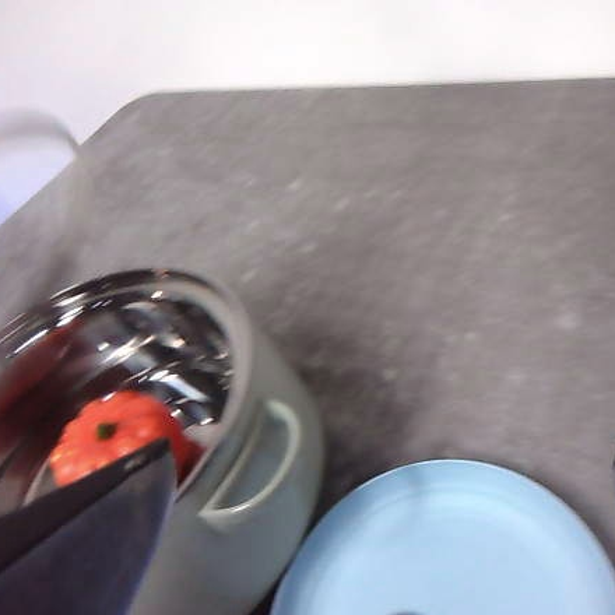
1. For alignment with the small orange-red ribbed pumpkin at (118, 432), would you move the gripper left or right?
Confirmed: left.
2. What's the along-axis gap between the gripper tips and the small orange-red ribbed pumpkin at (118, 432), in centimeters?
That'd be 22.6 centimeters.
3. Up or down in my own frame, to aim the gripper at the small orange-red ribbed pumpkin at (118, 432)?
Move down.
